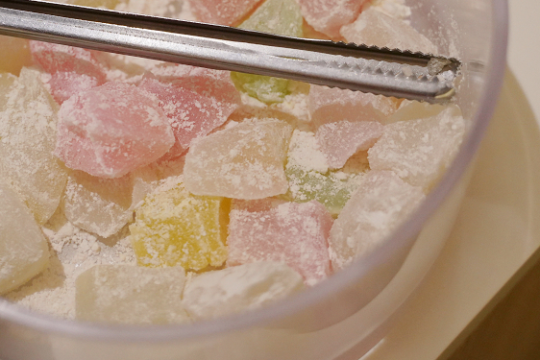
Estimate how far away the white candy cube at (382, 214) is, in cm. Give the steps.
Endpoints: (415, 186), (334, 271)
Physical size ≈ 3.6 cm
Apparent size = √((415 - 334)² + (271 - 186)²) = 117 px
Focal length ≈ 1380 px
Distance from the camera = focal length × physical size / apparent size = 1380 × 3.6 / 117 = 42.5 cm
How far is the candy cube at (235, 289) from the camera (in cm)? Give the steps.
Endpoints: (181, 302), (300, 275)
Physical size ≈ 3.7 cm
Apparent size = √((300 - 181)² + (302 - 275)²) = 122 px
Distance from the camera = focal length × physical size / apparent size = 1380 × 3.7 / 122 = 41.9 cm
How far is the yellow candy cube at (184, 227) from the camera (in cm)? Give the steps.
Endpoints: (130, 233), (225, 233)
Physical size ≈ 3.0 cm
Apparent size = 225 - 130 = 95 px
Distance from the camera = focal length × physical size / apparent size = 1380 × 3.0 / 95 = 43.6 cm
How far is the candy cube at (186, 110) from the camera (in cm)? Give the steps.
Endpoints: (228, 71), (162, 159)
Physical size ≈ 3.5 cm
Apparent size = √((228 - 162)² + (159 - 71)²) = 110 px
Distance from the camera = focal length × physical size / apparent size = 1380 × 3.5 / 110 = 43.9 cm
